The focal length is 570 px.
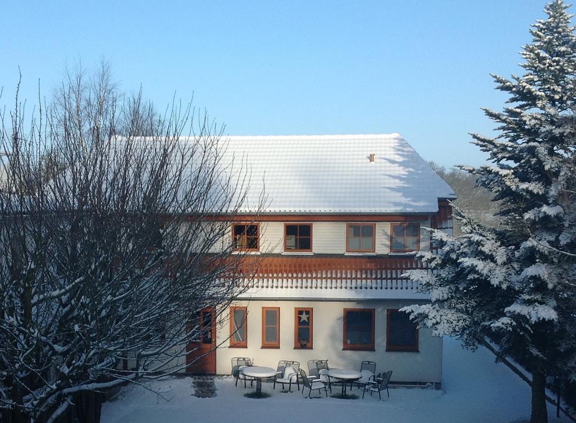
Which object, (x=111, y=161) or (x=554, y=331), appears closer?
(x=111, y=161)

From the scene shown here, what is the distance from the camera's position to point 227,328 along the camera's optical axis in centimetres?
2041

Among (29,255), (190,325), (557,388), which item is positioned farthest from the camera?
(557,388)

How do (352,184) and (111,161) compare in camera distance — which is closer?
(111,161)

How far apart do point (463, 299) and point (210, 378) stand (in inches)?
370

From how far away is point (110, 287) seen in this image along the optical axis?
30.5 feet

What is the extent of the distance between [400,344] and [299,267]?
14.2ft

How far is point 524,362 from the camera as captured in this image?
48.7ft

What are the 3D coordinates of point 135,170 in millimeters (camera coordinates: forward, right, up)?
(10222, -2736, 730)

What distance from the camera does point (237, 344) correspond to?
65.6ft

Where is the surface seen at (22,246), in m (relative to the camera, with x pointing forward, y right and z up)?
(8.65, -4.03, -0.54)

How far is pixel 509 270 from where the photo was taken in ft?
47.8

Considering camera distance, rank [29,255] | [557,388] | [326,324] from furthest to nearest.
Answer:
[326,324]
[557,388]
[29,255]

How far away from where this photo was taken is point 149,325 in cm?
983

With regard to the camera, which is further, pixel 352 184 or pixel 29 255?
pixel 352 184

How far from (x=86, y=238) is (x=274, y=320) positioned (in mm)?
11561

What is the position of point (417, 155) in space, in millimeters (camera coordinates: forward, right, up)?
(23590, 5353, 2292)

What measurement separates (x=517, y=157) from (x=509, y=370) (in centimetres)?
1008

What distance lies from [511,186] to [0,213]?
462 inches

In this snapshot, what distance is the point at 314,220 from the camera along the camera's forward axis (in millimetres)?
20924

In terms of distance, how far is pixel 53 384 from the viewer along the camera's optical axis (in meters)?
8.95

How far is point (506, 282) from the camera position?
1424cm

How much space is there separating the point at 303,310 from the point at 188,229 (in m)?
9.88
